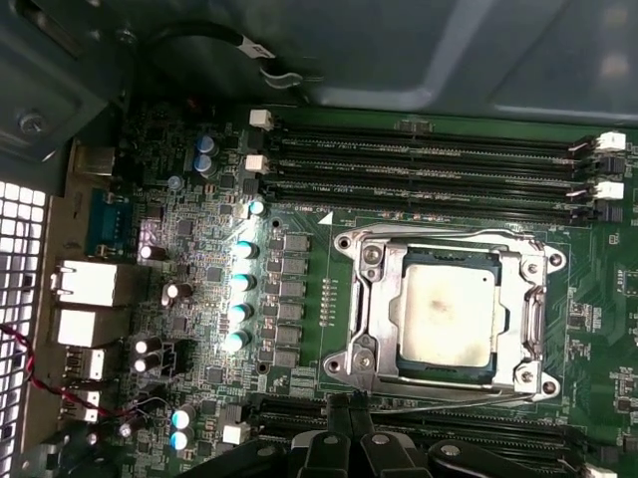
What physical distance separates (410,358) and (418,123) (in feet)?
0.345

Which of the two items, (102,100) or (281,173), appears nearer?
(102,100)

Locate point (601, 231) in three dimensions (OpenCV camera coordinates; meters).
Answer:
(0.127, -0.006, 0.175)

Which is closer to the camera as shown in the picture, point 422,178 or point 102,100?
point 102,100

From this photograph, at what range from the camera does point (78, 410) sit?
0.548 ft

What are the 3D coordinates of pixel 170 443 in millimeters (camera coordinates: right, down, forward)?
(-64, 87, 171)

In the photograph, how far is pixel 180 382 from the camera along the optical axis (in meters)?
0.181

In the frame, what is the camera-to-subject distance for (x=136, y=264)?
0.611 ft

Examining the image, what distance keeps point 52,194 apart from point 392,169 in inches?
5.59

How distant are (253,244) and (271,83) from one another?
71mm

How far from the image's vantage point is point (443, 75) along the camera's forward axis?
0.153 meters

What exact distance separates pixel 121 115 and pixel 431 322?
0.173 m

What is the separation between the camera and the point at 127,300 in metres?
0.167

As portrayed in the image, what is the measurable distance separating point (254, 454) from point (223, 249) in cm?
10.7

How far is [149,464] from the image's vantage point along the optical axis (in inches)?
7.07

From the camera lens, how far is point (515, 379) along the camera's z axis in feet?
0.547

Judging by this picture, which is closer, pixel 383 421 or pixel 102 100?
pixel 102 100

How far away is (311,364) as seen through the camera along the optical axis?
0.585 ft

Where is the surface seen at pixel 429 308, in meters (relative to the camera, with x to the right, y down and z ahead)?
(0.048, 0.027, 0.169)

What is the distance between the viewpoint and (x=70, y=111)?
130 mm

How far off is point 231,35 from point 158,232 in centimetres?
9.5
